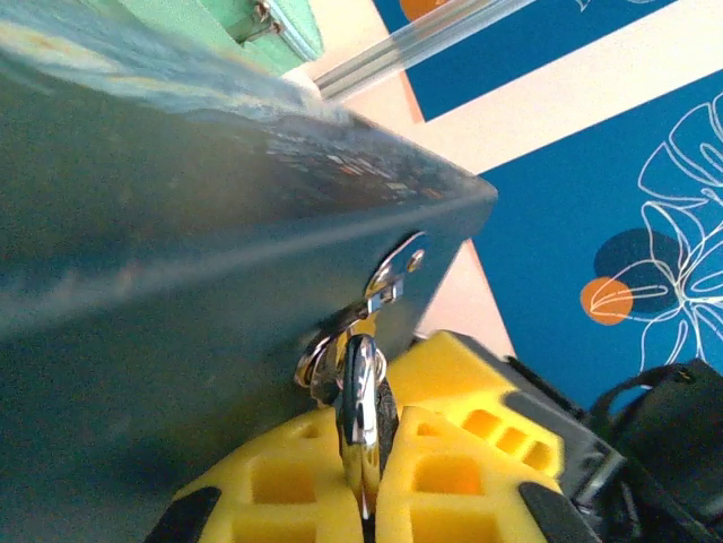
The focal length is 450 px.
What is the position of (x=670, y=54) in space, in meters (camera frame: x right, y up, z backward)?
(0.404, 0.283, -0.576)

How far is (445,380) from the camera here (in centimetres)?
12.7

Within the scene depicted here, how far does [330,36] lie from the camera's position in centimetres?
62.9

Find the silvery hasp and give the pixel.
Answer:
(395, 269)

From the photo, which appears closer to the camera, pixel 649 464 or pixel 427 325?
pixel 649 464

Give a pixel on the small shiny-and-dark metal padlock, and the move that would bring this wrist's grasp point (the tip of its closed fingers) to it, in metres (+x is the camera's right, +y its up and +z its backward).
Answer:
[359, 411], offset (-0.002, 0.012, 0.022)

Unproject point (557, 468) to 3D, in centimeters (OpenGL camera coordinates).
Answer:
(5.9, -6.0, -13.4)

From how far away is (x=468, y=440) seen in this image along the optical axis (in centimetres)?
7.6

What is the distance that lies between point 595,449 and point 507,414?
0.150 feet

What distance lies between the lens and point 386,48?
0.680m

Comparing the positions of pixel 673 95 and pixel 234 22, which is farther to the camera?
pixel 673 95

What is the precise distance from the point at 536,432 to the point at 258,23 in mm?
281

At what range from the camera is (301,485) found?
0.230ft

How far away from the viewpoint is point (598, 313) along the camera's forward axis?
1.886 ft

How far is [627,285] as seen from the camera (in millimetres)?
567

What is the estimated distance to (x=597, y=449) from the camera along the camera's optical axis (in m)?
0.148

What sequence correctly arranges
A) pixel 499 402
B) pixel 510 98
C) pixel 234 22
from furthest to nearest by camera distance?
pixel 510 98 > pixel 234 22 > pixel 499 402

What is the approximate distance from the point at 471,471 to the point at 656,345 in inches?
23.60
